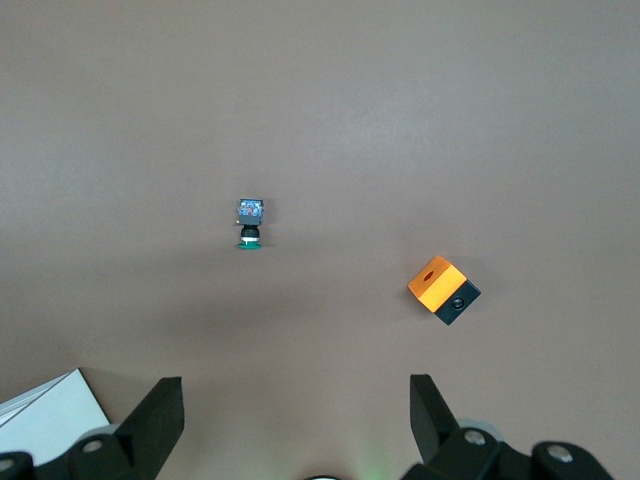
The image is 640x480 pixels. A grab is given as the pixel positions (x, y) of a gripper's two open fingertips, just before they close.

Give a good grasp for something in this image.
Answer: [[235, 222], [269, 224]]

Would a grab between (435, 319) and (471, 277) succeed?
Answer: Yes

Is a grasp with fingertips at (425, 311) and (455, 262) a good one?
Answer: Yes

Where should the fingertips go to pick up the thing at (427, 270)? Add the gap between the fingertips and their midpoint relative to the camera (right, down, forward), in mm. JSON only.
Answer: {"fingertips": [[419, 307], [462, 268]], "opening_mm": 89, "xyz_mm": [185, 72, 601]}

